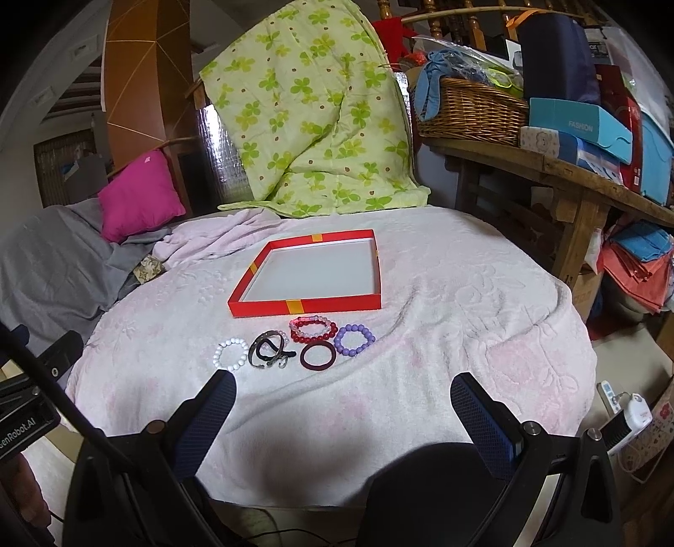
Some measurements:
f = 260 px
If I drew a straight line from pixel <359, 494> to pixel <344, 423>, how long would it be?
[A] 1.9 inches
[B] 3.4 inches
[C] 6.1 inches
B
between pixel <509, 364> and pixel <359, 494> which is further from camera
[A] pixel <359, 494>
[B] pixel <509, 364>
B
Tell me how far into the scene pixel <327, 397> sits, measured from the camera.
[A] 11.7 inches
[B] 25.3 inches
A
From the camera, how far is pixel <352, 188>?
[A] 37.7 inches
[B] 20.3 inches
A
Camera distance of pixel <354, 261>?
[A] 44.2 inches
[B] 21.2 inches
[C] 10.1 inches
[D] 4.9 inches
B
